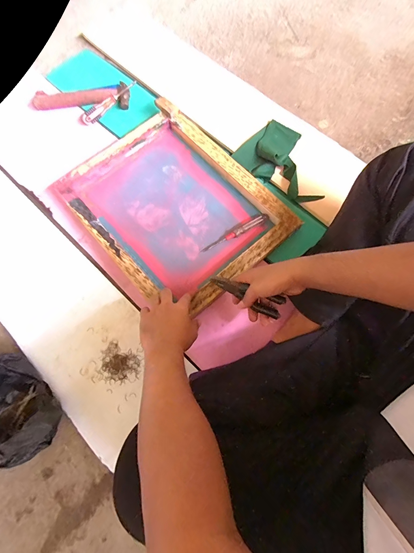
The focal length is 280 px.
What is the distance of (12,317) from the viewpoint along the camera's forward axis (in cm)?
62.0

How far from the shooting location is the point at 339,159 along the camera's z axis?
73.6 centimetres

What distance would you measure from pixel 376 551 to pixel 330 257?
31.8cm

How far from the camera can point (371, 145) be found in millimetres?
724

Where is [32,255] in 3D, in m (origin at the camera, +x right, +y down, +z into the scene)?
(-0.412, -0.050, 0.669)

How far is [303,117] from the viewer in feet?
2.53

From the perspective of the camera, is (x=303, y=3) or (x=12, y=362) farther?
(x=303, y=3)

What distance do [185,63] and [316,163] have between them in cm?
49.2

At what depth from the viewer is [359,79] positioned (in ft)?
2.57

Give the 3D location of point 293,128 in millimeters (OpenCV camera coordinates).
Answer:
(232, -399, 762)

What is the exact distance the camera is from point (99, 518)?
0.52m

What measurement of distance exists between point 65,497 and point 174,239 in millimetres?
554

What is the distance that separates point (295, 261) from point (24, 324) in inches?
22.58

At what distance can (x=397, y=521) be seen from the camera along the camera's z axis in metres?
0.25

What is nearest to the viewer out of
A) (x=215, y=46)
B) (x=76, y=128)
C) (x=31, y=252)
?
(x=31, y=252)

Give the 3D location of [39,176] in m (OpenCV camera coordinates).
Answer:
(-0.425, -0.254, 0.718)

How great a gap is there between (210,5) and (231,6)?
66mm

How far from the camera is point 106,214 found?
2.248 feet

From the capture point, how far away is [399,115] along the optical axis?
74.5 centimetres

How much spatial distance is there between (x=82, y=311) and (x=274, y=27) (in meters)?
0.97

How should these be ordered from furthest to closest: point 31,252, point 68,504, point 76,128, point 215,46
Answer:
point 215,46 → point 76,128 → point 31,252 → point 68,504

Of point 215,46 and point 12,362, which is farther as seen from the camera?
point 215,46

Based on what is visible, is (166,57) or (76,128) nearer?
(76,128)
